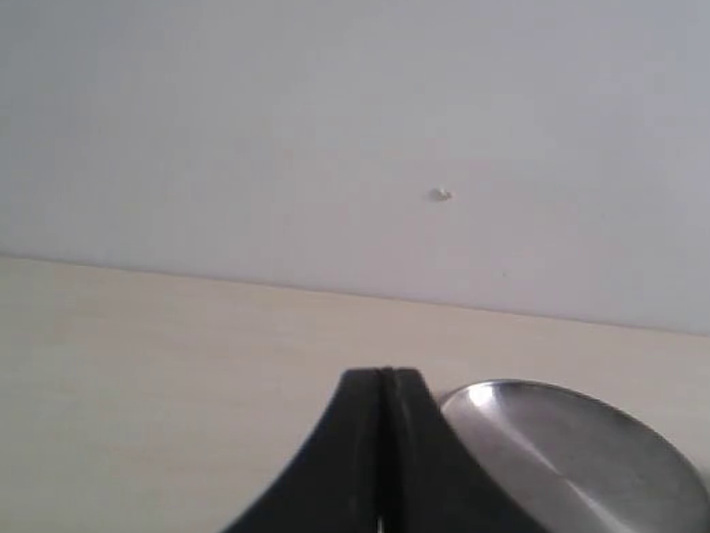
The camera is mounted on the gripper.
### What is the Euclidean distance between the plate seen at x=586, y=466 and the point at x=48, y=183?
~55.6 cm

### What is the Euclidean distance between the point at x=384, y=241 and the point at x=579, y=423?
~27.4 cm

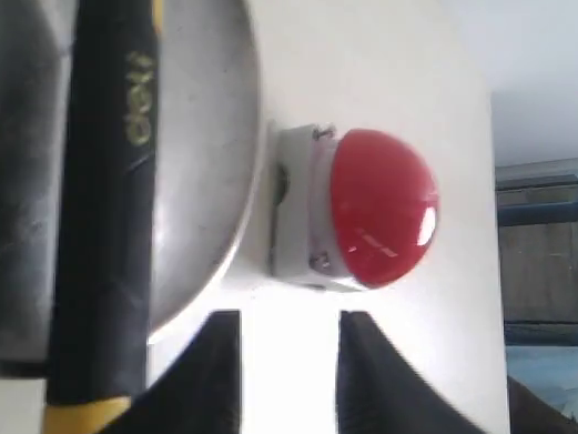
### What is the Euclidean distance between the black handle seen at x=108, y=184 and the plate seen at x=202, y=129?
~9.8 cm

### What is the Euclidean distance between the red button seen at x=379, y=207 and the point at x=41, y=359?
~17.4 cm

